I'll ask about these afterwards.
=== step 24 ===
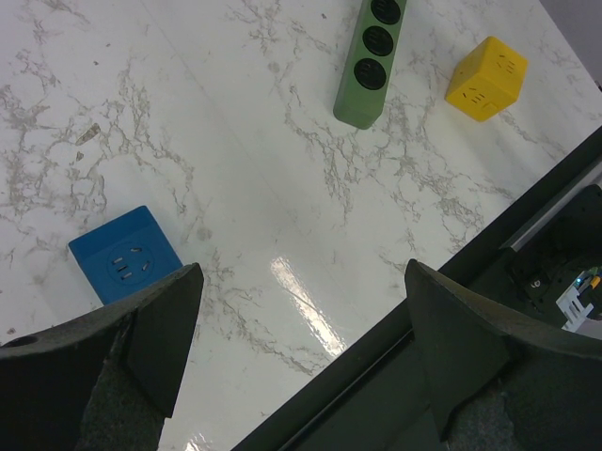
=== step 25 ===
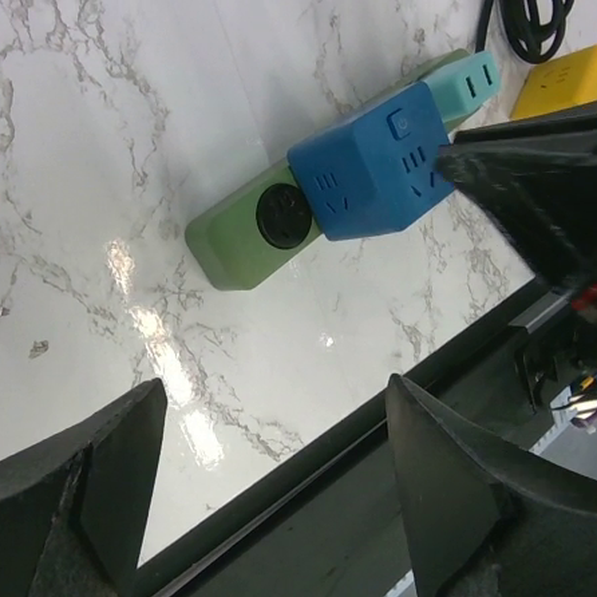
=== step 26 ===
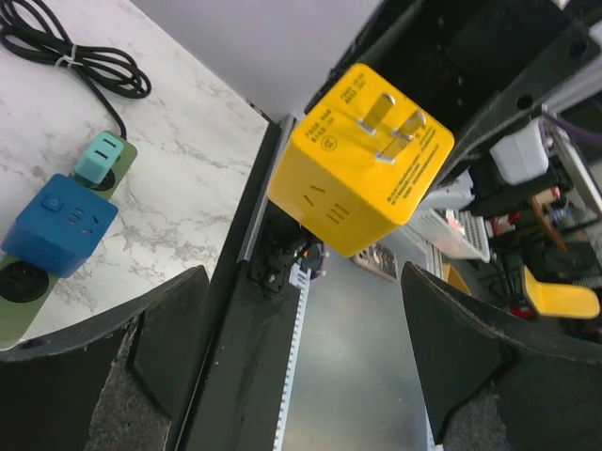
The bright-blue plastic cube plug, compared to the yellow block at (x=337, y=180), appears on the left side in the image.
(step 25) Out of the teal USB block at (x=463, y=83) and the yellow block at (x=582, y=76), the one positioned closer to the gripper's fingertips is the teal USB block.
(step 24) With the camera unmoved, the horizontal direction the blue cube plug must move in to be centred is right.
